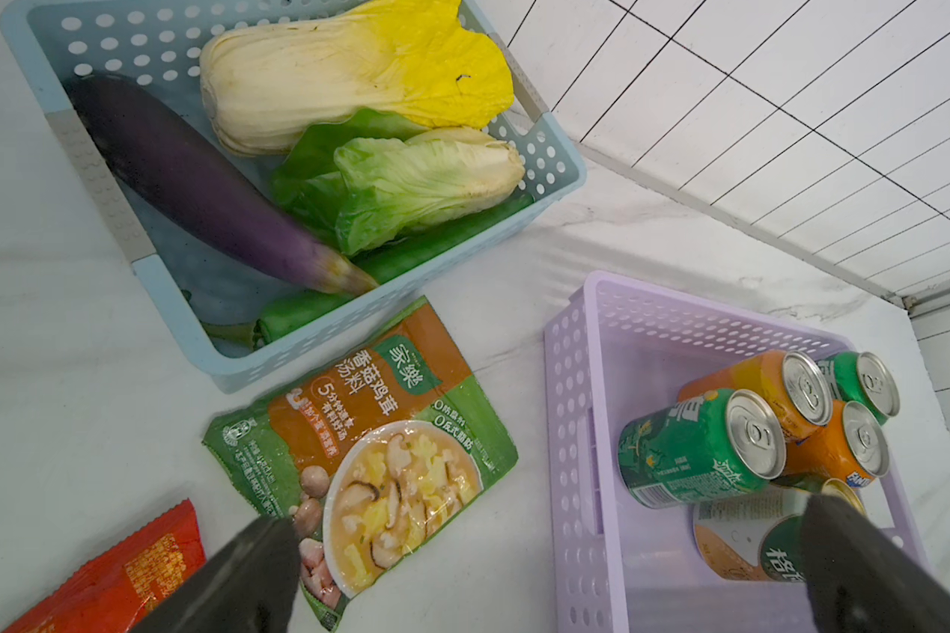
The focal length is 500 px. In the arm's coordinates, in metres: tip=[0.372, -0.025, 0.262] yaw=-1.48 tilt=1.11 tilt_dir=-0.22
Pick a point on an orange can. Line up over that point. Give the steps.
Orange can: at (781, 378)
Spot straight below the gripper: (288, 566)
Offset right in the picture ≈ 0.306 m
Offset up in the picture ≈ 0.115 m
Picture right, in the arm's axes = (cos(yaw), sin(yaw)) = (cos(-1.48), sin(-1.48)) = (0.091, -0.996)
Picture up, in the arm's axes = (-sin(yaw), cos(yaw)) = (0.996, 0.091)
Move = offset right × picture right + offset up × picture up = 0.306 × (0.091, -0.996) + 0.115 × (0.996, 0.091) = (0.142, -0.294) m
Goal = tip + move = (0.372, -0.025) + (0.142, -0.294) = (0.514, -0.319) m
Distance to move = √(0.142² + (-0.294)²) = 0.326 m
Lined up already (within 0.02 m)? 0.326 ≥ 0.02, so no
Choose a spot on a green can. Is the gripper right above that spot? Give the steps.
Green can: at (697, 453)
Spot straight below the gripper: (288, 566)
Offset right in the picture ≈ 0.226 m
Offset up in the picture ≈ 0.061 m
Picture right, in the arm's axes = (cos(yaw), sin(yaw)) = (cos(-1.48), sin(-1.48)) = (0.091, -0.996)
Picture up, in the arm's axes = (-sin(yaw), cos(yaw)) = (0.996, 0.091)
Move = offset right × picture right + offset up × picture up = 0.226 × (0.091, -0.996) + 0.061 × (0.996, 0.091) = (0.081, -0.220) m
Goal = tip + move = (0.372, -0.025) + (0.081, -0.220) = (0.453, -0.245) m
Distance to move = √(0.081² + (-0.220)²) = 0.234 m
Lined up (within 0.02 m)? 0.234 ≥ 0.02, so no
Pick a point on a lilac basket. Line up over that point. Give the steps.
Lilac basket: at (656, 627)
Spot straight below the gripper: (288, 566)
Offset right in the picture ≈ 0.263 m
Offset up in the picture ≈ -0.034 m
Picture right, in the arm's axes = (cos(yaw), sin(yaw)) = (cos(-1.48), sin(-1.48)) = (0.091, -0.996)
Picture up, in the arm's axes = (-sin(yaw), cos(yaw)) = (0.996, 0.091)
Move = offset right × picture right + offset up × picture up = 0.263 × (0.091, -0.996) + (-0.034) × (0.996, 0.091) = (-0.010, -0.265) m
Goal = tip + move = (0.372, -0.025) + (-0.010, -0.265) = (0.362, -0.290) m
Distance to move = √((-0.010)² + (-0.265)²) = 0.265 m
Lined up already (within 0.02 m)? 0.265 ≥ 0.02, so no
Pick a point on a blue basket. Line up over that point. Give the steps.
Blue basket: at (128, 31)
Spot straight below the gripper: (288, 566)
Offset right in the picture ≈ -0.151 m
Offset up in the picture ≈ 0.245 m
Picture right, in the arm's axes = (cos(yaw), sin(yaw)) = (cos(-1.48), sin(-1.48)) = (0.091, -0.996)
Picture up, in the arm's axes = (-sin(yaw), cos(yaw)) = (0.996, 0.091)
Move = offset right × picture right + offset up × picture up = -0.151 × (0.091, -0.996) + 0.245 × (0.996, 0.091) = (0.230, 0.173) m
Goal = tip + move = (0.372, -0.025) + (0.230, 0.173) = (0.602, 0.148) m
Distance to move = √(0.230² + 0.173²) = 0.288 m
Lined up already (within 0.02 m)? 0.288 ≥ 0.02, so no
